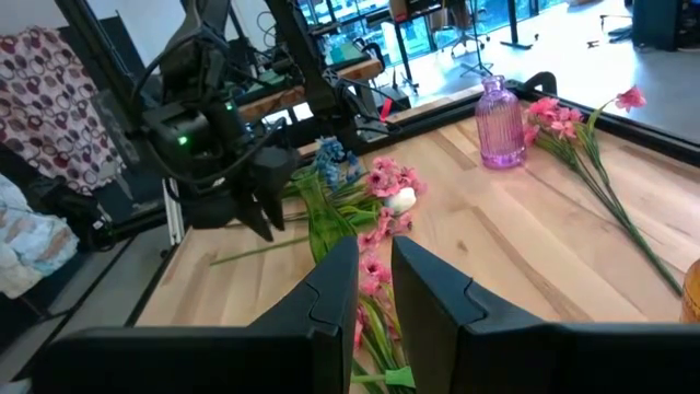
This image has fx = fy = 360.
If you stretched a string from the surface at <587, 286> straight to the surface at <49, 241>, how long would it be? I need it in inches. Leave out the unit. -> 149.5
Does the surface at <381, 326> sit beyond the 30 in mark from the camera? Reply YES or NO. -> NO
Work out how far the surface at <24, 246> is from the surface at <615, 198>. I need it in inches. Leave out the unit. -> 146.8
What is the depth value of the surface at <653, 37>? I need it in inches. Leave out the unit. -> 113.3
